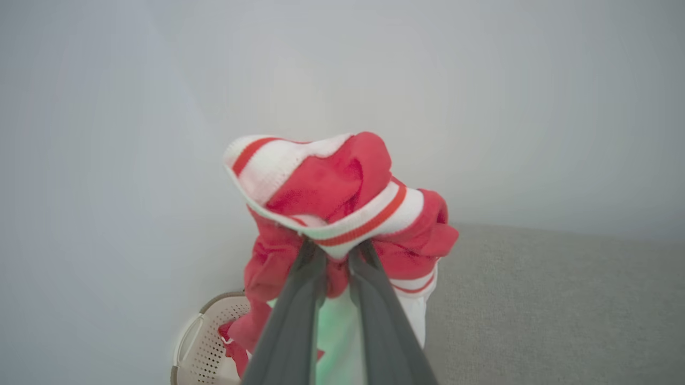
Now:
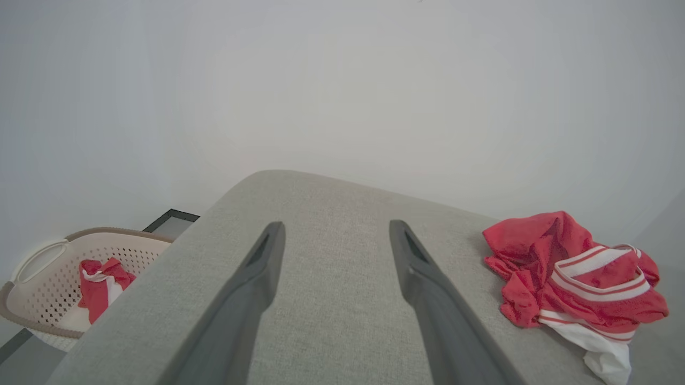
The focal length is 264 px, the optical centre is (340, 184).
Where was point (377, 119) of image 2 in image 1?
[503, 147]
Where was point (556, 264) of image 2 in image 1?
out of view
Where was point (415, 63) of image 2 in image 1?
[569, 72]
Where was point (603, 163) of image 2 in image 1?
out of view
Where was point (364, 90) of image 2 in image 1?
[485, 114]
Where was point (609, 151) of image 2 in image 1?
out of view
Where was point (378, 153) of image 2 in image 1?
[502, 184]
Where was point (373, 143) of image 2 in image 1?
[495, 172]
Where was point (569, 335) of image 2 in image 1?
out of view
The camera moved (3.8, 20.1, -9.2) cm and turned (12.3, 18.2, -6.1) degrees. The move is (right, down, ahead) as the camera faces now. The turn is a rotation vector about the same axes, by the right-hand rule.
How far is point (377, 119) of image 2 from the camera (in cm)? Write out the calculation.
In image 1: (503, 147)
Lens distortion: small
Without the rotation = (503, 147) rotated by (-12.3, -18.2, 6.1) degrees = (403, 217)
Parallax in y = 217 − 119 = 98 px
Pixels from centre = 217 − 184 = 33 px
Depth = (focal length × move down − pixels from centre × move ahead) / parallax = (264 × 20.1 − 33 × (-9.2)) / 98 = (5306.4 − (-303.6)) / 98 = 5610 / 98 = 57.2 cm
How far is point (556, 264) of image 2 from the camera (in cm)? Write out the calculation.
In image 1: out of view, so can't triangulate
Depth ≈ 29.5 cm
